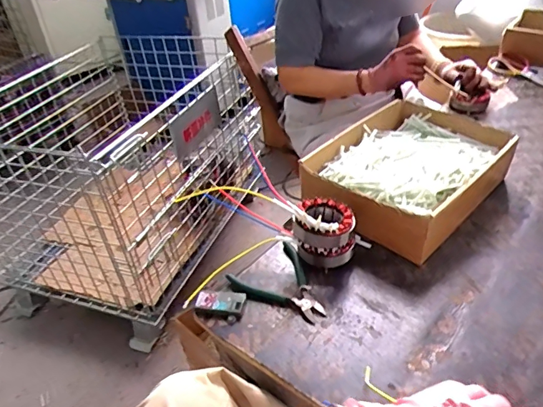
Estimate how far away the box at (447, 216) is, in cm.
78.1
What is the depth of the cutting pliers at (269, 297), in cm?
63.5
